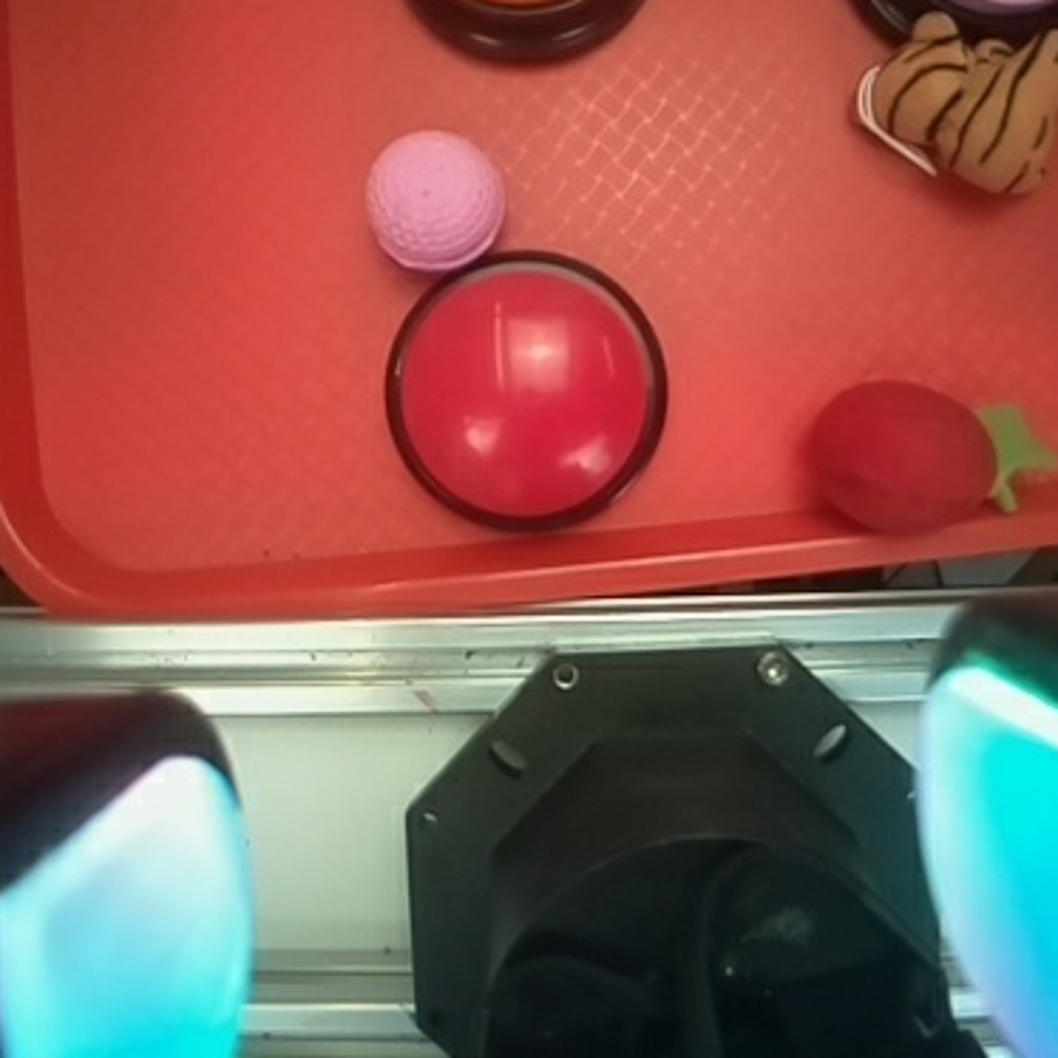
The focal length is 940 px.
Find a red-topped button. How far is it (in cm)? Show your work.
Position in the image: (526, 395)
Edge pixels: (526, 253), (526, 529)
Size in pixels = 529 - 253 = 276 px
True size ≈ 8.5 cm
Depth = focal length * true size / size in pixels = 940 * 8.5 / 276 = 28.9 cm
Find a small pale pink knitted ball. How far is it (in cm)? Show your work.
Position in the image: (435, 194)
Edge pixels: (435, 131), (435, 273)
Size in pixels = 273 - 131 = 142 px
True size ≈ 4.2 cm
Depth = focal length * true size / size in pixels = 940 * 4.2 / 142 = 27.8 cm
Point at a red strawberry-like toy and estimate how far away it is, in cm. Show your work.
Position in the image: (906, 455)
Edge pixels: (930, 390), (930, 529)
Size in pixels = 529 - 390 = 139 px
True size ≈ 4.3 cm
Depth = focal length * true size / size in pixels = 940 * 4.3 / 139 = 29.1 cm
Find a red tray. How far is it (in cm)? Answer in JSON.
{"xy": [163, 143], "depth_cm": 30.8}
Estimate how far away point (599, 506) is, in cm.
29.6
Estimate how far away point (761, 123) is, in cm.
31.3
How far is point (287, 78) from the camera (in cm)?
31.0
